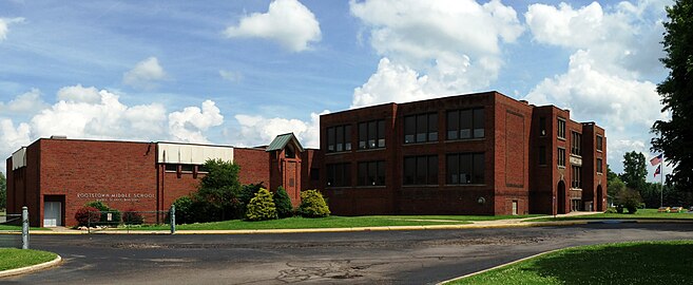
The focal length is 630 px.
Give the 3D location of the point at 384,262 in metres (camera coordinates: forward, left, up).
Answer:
(18.89, -1.14, -3.61)

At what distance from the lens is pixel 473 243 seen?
25938 mm

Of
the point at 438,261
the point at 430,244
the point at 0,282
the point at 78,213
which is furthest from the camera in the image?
the point at 78,213

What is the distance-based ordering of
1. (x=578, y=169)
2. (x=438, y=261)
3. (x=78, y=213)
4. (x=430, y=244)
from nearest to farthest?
(x=438, y=261), (x=430, y=244), (x=78, y=213), (x=578, y=169)

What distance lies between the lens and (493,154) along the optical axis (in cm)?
5344

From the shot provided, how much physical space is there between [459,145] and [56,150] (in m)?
33.0

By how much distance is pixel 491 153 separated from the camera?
176ft

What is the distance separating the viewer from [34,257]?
19219mm

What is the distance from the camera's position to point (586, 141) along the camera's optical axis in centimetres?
6844

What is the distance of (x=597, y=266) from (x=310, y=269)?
24.6 feet

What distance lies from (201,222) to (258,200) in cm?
696

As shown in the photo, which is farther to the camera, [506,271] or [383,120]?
[383,120]

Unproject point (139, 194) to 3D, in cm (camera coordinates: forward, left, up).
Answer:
(5134, 1692, -427)

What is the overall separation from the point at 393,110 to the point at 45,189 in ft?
102

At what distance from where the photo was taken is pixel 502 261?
62.0 feet

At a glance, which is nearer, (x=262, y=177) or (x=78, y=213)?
(x=78, y=213)

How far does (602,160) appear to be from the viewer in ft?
238

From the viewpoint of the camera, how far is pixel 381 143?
203 feet

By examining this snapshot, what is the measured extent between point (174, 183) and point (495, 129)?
90.8 ft

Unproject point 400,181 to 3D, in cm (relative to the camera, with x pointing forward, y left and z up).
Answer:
(6012, -516, -369)

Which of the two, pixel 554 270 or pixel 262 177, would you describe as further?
pixel 262 177

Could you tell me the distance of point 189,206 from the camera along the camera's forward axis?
5028cm

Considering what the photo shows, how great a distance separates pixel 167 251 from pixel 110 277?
7159 mm
